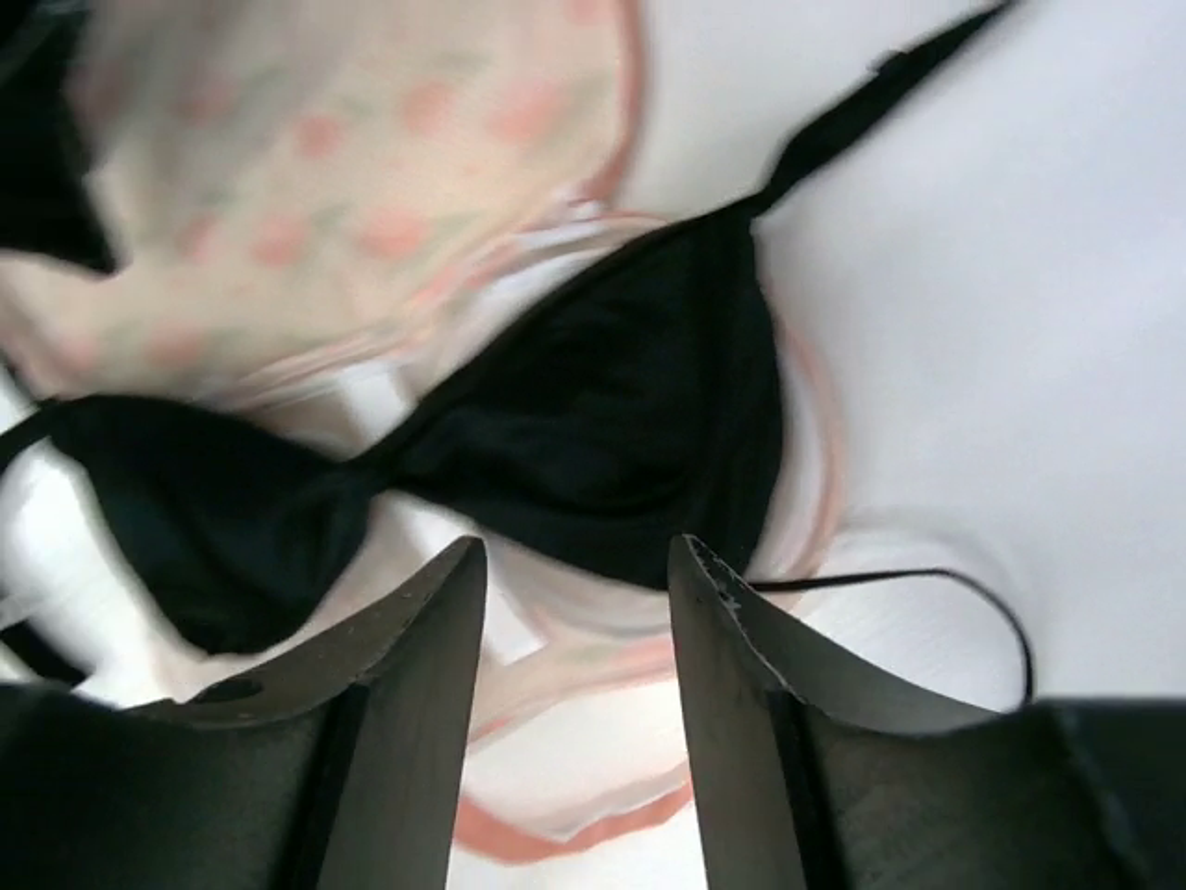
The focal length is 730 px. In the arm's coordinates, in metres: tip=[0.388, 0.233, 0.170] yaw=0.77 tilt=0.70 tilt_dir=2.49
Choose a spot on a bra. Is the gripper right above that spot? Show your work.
Bra: at (612, 427)
Going straight down, the gripper lands at: (615, 459)
Gap right in the image ~ 0.000 m
Gap up in the image ~ 0.011 m
Image right, in the arm's axes = (cos(yaw), sin(yaw)) = (cos(0.77), sin(0.77)) = (0.718, 0.696)
Image up, in the arm's axes = (-sin(yaw), cos(yaw)) = (-0.696, 0.718)
Move = gap right * image right + gap up * image up = 0.000 * (0.718, 0.696) + 0.011 * (-0.696, 0.718) = (-0.008, 0.008) m
Target = tip + move = (0.388, 0.233) + (-0.008, 0.008) = (0.380, 0.241) m
Length of the move = sqrt((-0.008)**2 + 0.008**2) = 0.011 m
Lined up (within 0.02 m)? 0.011 < 0.02, so yes
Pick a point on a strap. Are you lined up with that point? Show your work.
Strap: at (858, 112)
Going straight down, the gripper lands at: (615, 459)
Gap right in the image ~ 0.081 m
Gap up in the image ~ 0.119 m
Image right, in the arm's axes = (cos(yaw), sin(yaw)) = (cos(0.77), sin(0.77)) = (0.718, 0.696)
Image up, in the arm's axes = (-sin(yaw), cos(yaw)) = (-0.696, 0.718)
Move = gap right * image right + gap up * image up = 0.081 * (0.718, 0.696) + 0.119 * (-0.696, 0.718) = (-0.025, 0.142) m
Target = tip + move = (0.388, 0.233) + (-0.025, 0.142) = (0.363, 0.375) m
Length of the move = sqrt((-0.025)**2 + 0.142**2) = 0.144 m
Lined up (within 0.02 m)? 0.144 >= 0.02, so no
